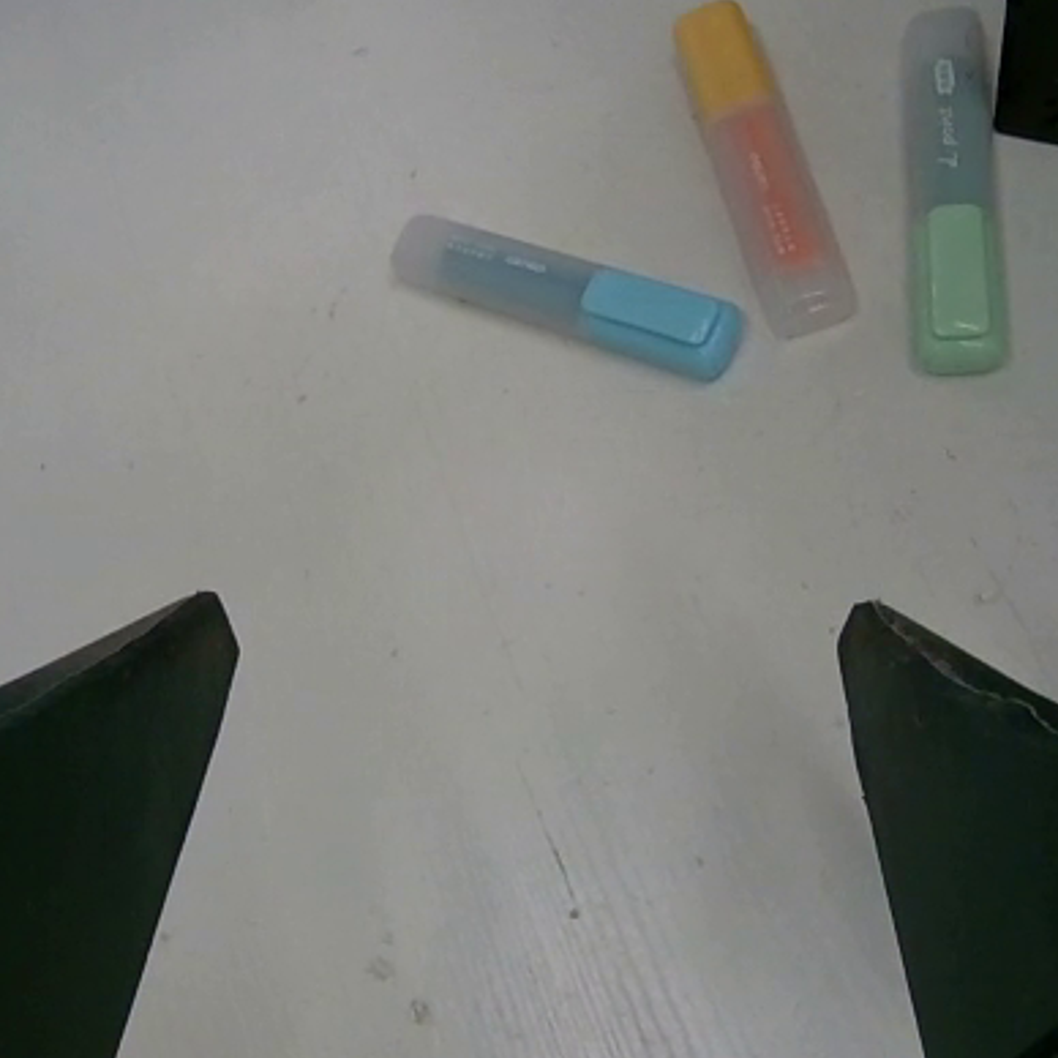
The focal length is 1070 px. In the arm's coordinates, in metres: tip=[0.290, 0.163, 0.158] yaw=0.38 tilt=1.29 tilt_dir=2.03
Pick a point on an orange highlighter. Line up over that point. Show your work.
Orange highlighter: pixel (786, 241)
Going straight down, the gripper lands at: (693, 780)
Gap right in the image ≈ 0.035 m
Gap up in the image ≈ 0.147 m
Image right, in the arm's axes = (cos(yaw), sin(yaw)) = (cos(0.38), sin(0.38)) = (0.929, 0.371)
Image up, in the arm's axes = (-sin(yaw), cos(yaw)) = (-0.371, 0.929)
Move = gap right × image right + gap up × image up = 0.035 × (0.929, 0.371) + 0.147 × (-0.371, 0.929) = (-0.022, 0.150) m
Goal = tip + move = (0.290, 0.163) + (-0.022, 0.150) = (0.268, 0.313) m
Length of the move = √((-0.022)² + 0.150²) = 0.152 m
Already lined up (within 0.02 m)? 0.152 ≥ 0.02, so no
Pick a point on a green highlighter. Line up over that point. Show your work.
Green highlighter: pixel (955, 254)
Going straight down, the gripper lands at: (693, 780)
Gap right in the image ≈ 0.079 m
Gap up in the image ≈ 0.134 m
Image right, in the arm's axes = (cos(yaw), sin(yaw)) = (cos(0.38), sin(0.38)) = (0.929, 0.371)
Image up, in the arm's axes = (-sin(yaw), cos(yaw)) = (-0.371, 0.929)
Move = gap right × image right + gap up × image up = 0.079 × (0.929, 0.371) + 0.134 × (-0.371, 0.929) = (0.024, 0.154) m
Goal = tip + move = (0.290, 0.163) + (0.024, 0.154) = (0.314, 0.317) m
Length of the move = √(0.024² + 0.154²) = 0.156 m
Already lined up (within 0.02 m)? 0.156 ≥ 0.02, so no
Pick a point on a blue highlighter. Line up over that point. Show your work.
Blue highlighter: pixel (672, 328)
Going straight down, the gripper lands at: (693, 780)
Gap right in the image ≈ 0.001 m
Gap up in the image ≈ 0.123 m
Image right, in the arm's axes = (cos(yaw), sin(yaw)) = (cos(0.38), sin(0.38)) = (0.929, 0.371)
Image up, in the arm's axes = (-sin(yaw), cos(yaw)) = (-0.371, 0.929)
Move = gap right × image right + gap up × image up = 0.001 × (0.929, 0.371) + 0.123 × (-0.371, 0.929) = (-0.045, 0.115) m
Goal = tip + move = (0.290, 0.163) + (-0.045, 0.115) = (0.245, 0.278) m
Length of the move = √((-0.045)² + 0.115²) = 0.123 m
Already lined up (within 0.02 m)? 0.123 ≥ 0.02, so no
